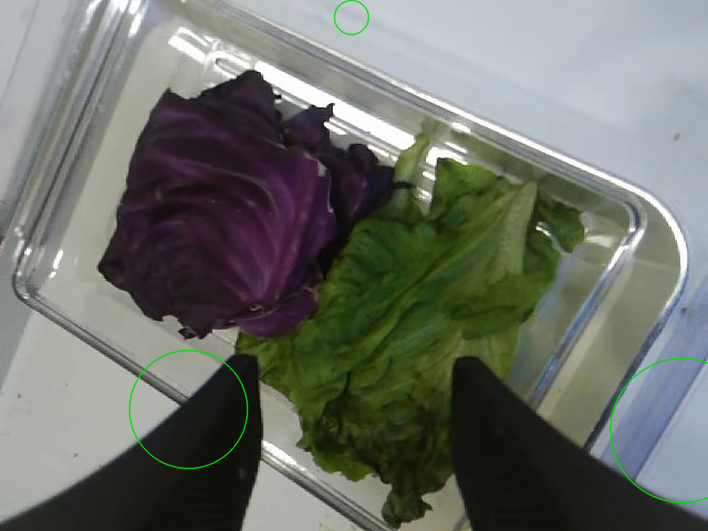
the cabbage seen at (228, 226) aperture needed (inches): 3.6
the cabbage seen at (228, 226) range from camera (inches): 7.9
